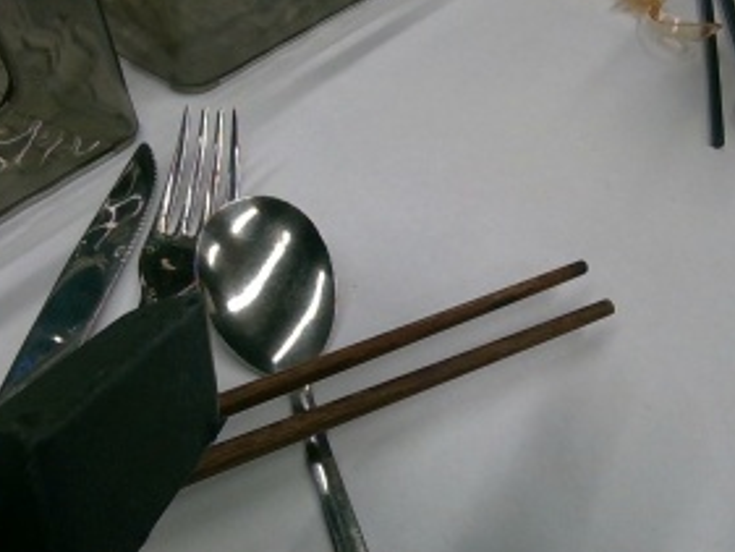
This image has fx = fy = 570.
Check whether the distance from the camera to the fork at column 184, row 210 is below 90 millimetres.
No.
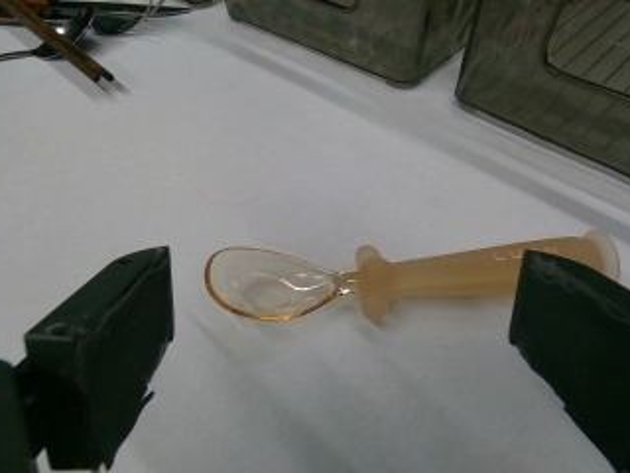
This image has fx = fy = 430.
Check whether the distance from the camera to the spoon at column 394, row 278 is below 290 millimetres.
Yes.
